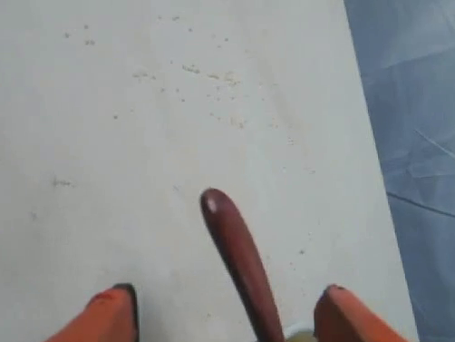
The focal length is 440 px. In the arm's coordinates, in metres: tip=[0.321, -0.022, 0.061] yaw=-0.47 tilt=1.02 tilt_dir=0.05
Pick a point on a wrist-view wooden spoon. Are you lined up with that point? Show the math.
Wrist-view wooden spoon: pixel (225, 222)
Spot straight below the gripper: (60, 294)
Error right in the picture ≈ 0.021 m
Error up in the picture ≈ 0.025 m
Picture right, in the arm's axes = (cos(yaw), sin(yaw)) = (cos(-0.47), sin(-0.47)) = (0.892, -0.453)
Picture up, in the arm's axes = (-sin(yaw), cos(yaw)) = (0.453, 0.892)
Move = error right × picture right + error up × picture up = 0.021 × (0.892, -0.453) + 0.025 × (0.453, 0.892) = (0.030, 0.013) m
Goal = tip + move = (0.321, -0.022) + (0.030, 0.013) = (0.351, -0.009) m
Length of the move = √(0.030² + 0.013²) = 0.033 m
Lined up (within 0.02 m)? 0.033 ≥ 0.02, so no
